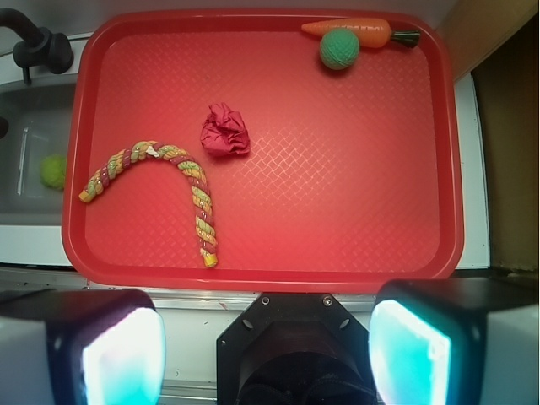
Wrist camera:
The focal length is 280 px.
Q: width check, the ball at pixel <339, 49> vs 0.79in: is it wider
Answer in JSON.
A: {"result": true}
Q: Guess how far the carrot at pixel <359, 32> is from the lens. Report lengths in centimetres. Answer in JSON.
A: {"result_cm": 29.0}
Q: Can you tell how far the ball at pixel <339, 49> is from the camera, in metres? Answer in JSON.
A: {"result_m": 0.283}
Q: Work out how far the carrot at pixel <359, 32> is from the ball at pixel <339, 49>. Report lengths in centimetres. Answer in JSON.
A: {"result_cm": 3.5}
